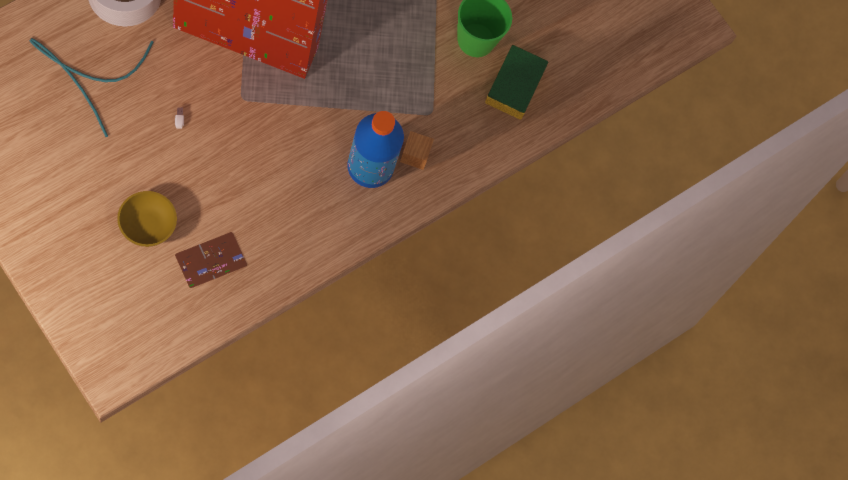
For this image, determine the depth of the cube at pixel x=417, y=150. A rough figure will do.
=> 2.7 m
What's the range from the camera to the card at pixel x=211, y=260? A rough figure will do.
=> 2.6 m
What's the distance to the bowl at pixel x=147, y=218 from the camera position? A rough figure will do.
=> 2.6 m
Which is closer: the spot at pixel x=511, y=242, the spot at pixel x=227, y=10?
=> The spot at pixel x=227, y=10
Tell me the distance from the viewpoint to the spot at pixel x=451, y=226. A rough figure will do.
=> 3.5 m
